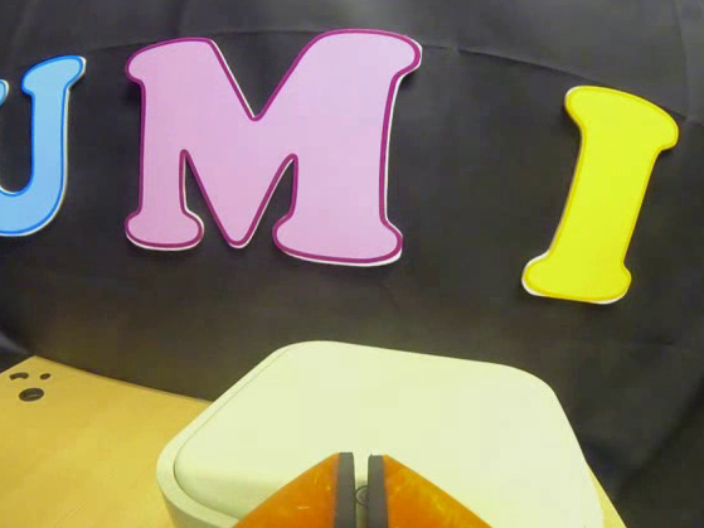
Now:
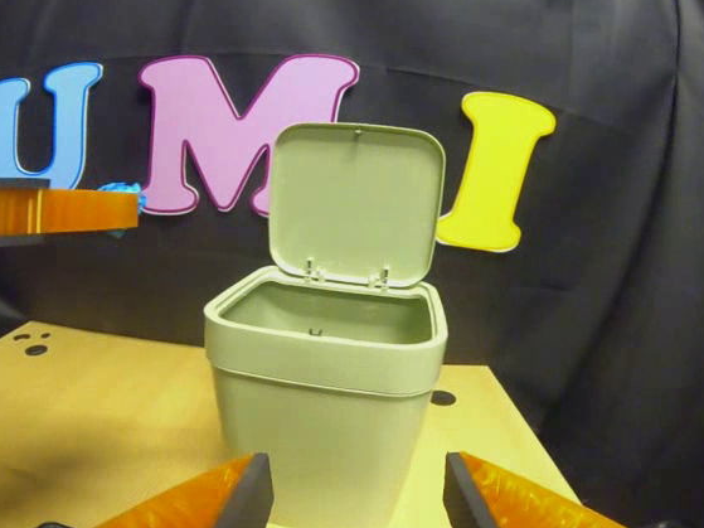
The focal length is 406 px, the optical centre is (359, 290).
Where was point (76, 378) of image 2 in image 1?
[74, 431]
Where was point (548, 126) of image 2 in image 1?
[670, 136]
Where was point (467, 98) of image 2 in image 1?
[571, 94]
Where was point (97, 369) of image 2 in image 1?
[97, 428]
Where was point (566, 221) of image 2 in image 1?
[681, 260]
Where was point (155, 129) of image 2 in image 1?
[146, 135]
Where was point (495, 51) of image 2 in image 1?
[597, 34]
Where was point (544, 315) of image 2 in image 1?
[642, 375]
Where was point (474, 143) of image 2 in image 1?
[581, 156]
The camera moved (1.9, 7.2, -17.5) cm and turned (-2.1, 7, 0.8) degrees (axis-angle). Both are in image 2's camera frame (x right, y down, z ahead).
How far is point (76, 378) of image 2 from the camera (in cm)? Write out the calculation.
In image 1: (74, 431)
Lens distortion: too large to triangulate
Depth ~ 61.0 cm
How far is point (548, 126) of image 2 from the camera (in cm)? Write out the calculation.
In image 1: (670, 136)
Lens distortion: too large to triangulate
Depth ~ 55.9 cm
